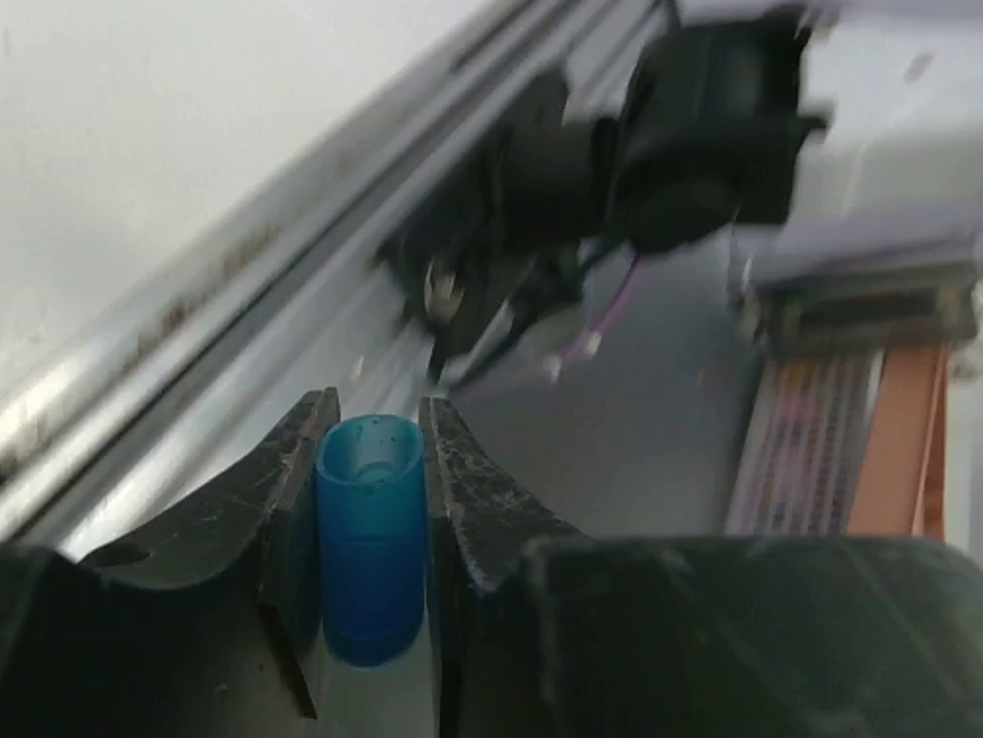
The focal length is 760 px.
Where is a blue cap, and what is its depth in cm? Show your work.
Location: (370, 460)
Edges: (367, 417), (378, 664)
Apparent size = sqrt((378 - 367)^2 + (664 - 417)^2) = 247 px
Physical size ≈ 3.5 cm
Distance = focal length * physical size / apparent size = 760 * 3.5 / 247 = 10.8 cm
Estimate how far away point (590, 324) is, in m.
0.465
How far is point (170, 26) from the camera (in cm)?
25.1
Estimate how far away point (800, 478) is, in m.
0.589
